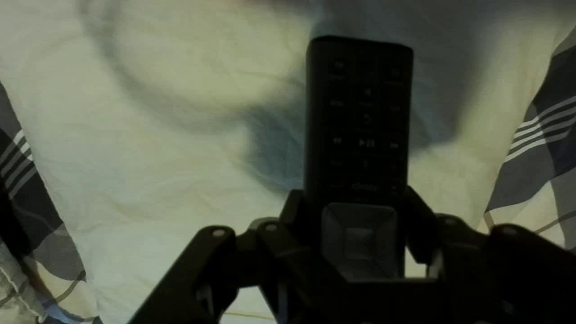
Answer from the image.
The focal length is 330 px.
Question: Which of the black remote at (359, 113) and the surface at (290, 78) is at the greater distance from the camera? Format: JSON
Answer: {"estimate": "surface at (290, 78)"}

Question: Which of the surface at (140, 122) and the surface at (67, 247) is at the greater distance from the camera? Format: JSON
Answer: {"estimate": "surface at (67, 247)"}

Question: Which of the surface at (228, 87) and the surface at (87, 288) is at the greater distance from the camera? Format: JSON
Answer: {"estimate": "surface at (87, 288)"}

